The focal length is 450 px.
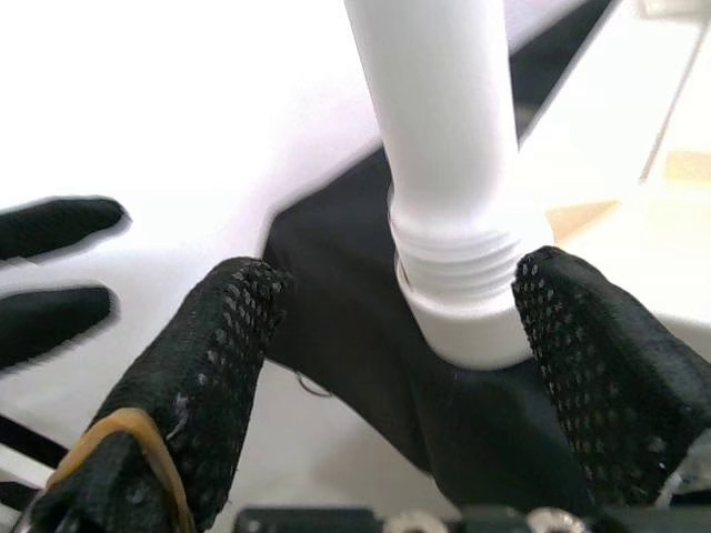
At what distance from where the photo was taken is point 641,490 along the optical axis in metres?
0.06

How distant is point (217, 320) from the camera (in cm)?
7.2

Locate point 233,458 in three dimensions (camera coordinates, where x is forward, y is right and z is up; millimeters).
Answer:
(70, -20, -31)

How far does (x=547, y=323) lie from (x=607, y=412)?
22mm

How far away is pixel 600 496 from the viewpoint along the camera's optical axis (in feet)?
0.22

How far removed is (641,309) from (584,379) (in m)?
0.01

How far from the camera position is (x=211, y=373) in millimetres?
65

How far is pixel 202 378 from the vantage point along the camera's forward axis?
0.06 metres

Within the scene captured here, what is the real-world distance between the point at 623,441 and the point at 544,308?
2.8 centimetres

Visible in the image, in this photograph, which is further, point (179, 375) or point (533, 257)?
point (533, 257)

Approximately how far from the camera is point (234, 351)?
0.238ft

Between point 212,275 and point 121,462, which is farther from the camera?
point 212,275

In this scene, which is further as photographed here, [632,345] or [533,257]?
[533,257]

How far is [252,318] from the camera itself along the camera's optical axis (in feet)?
0.27

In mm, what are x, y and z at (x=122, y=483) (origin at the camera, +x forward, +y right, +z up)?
(56, -30, -28)

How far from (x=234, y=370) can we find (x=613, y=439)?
2.30 inches

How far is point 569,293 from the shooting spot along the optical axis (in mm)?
80

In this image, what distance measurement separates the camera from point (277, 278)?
9.7 cm

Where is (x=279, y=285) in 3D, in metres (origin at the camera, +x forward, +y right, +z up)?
(0.097, -0.017, -0.005)
